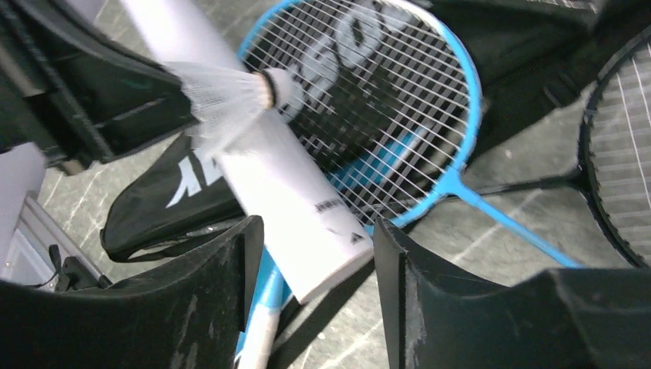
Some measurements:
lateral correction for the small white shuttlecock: left: 56 mm
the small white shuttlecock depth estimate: 204 mm
